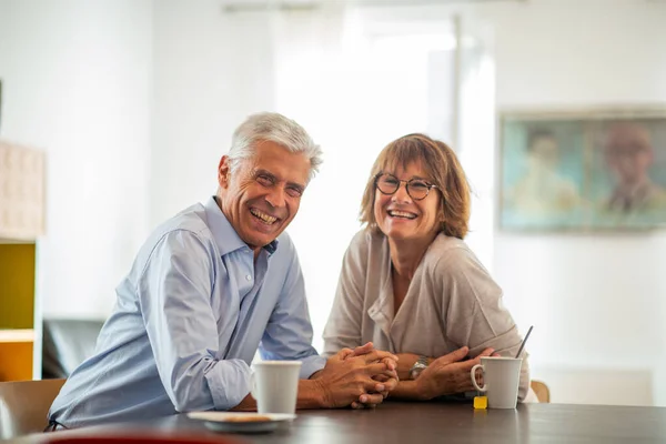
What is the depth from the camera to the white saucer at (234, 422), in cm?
137.4
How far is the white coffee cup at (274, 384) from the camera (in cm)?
158.1
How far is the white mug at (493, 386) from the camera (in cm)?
194.9
